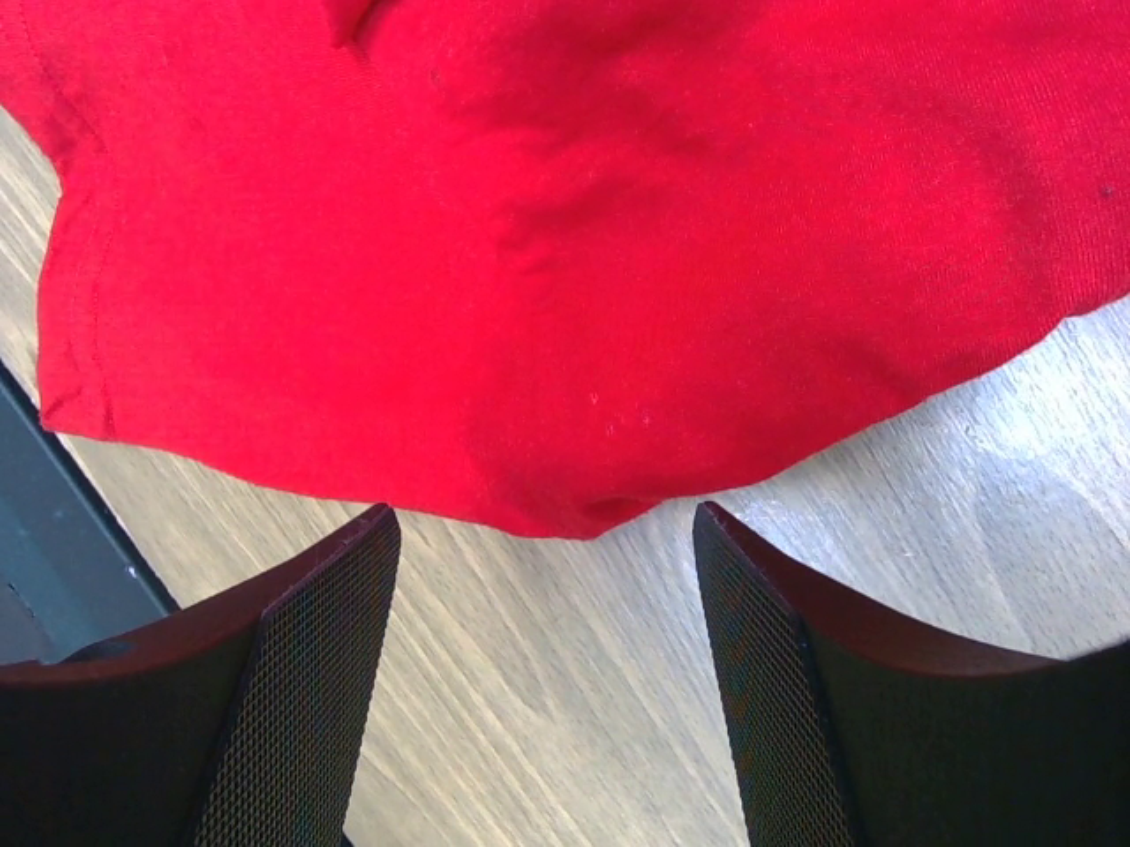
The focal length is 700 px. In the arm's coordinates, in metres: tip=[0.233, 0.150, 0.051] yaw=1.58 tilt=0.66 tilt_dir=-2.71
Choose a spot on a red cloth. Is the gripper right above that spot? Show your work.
Red cloth: pixel (532, 265)
Going straight down, the gripper lands at: (571, 484)
Error right in the image ≈ -0.013 m
Error up in the image ≈ 0.052 m
Image right, in the arm's axes = (cos(yaw), sin(yaw)) = (cos(1.58), sin(1.58)) = (-0.009, 1.000)
Image up, in the arm's axes = (-sin(yaw), cos(yaw)) = (-1.000, -0.009)
Move = error right * image right + error up * image up = -0.013 * (-0.009, 1.000) + 0.052 * (-1.000, -0.009) = (-0.052, -0.013) m
Goal = tip + move = (0.233, 0.150) + (-0.052, -0.013) = (0.181, 0.137) m
Length of the move = sqrt((-0.052)^2 + (-0.013)^2) = 0.054 m
Lined up (within 0.02 m)? 0.054 >= 0.02, so no
